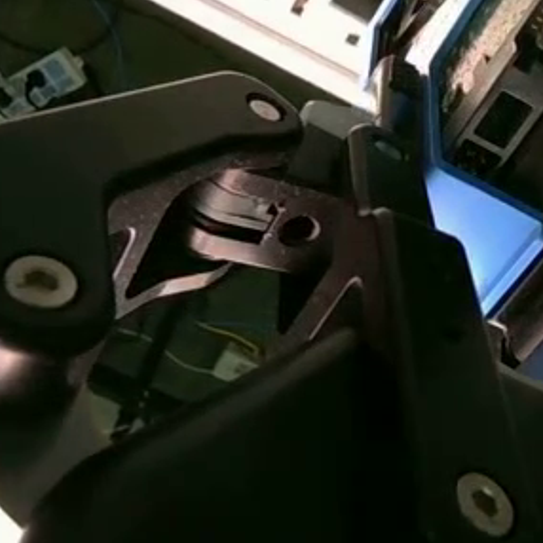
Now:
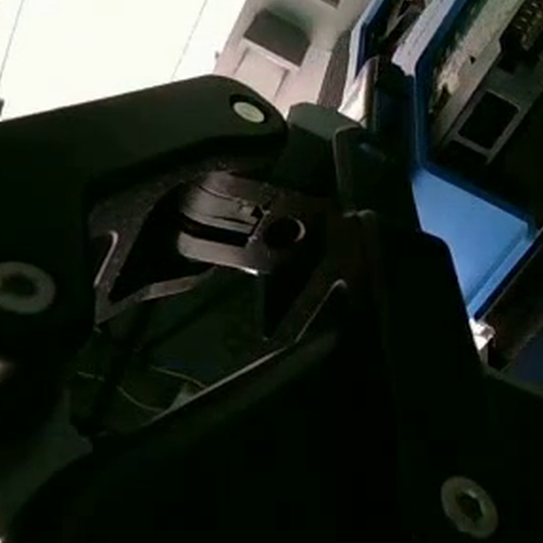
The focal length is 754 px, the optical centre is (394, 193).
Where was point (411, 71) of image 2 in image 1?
moved
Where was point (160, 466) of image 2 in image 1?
on the gripper
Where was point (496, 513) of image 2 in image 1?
on the gripper
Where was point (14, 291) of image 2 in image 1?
on the gripper
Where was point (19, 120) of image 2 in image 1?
on the gripper
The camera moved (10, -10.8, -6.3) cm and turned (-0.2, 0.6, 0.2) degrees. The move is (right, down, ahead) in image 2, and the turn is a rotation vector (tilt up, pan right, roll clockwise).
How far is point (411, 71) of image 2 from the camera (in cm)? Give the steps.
Same point in image 1: it moved, so can't triangulate
Depth by eye ~ 15.6 cm
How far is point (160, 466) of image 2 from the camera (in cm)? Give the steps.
Same point in image 1: it moves with the camera, so can't triangulate
Depth by eye ~ 6.5 cm
